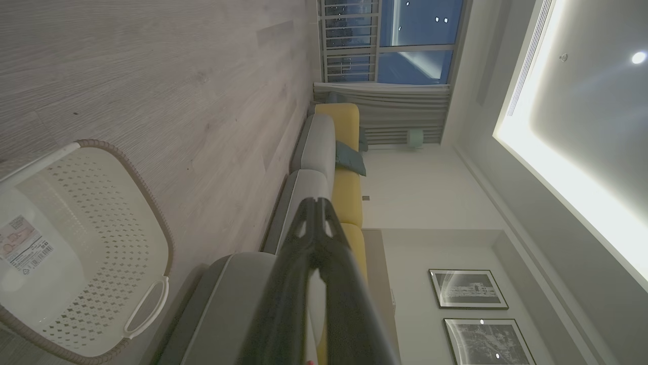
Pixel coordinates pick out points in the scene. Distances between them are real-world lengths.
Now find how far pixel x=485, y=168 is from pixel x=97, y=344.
roughly 4.29 m
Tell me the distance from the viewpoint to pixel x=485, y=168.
It's about 3.61 m away.
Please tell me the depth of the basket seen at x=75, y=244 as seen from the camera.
0.43 m, roughly.
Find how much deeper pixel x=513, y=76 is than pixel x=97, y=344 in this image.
Around 2.76 m, I think.
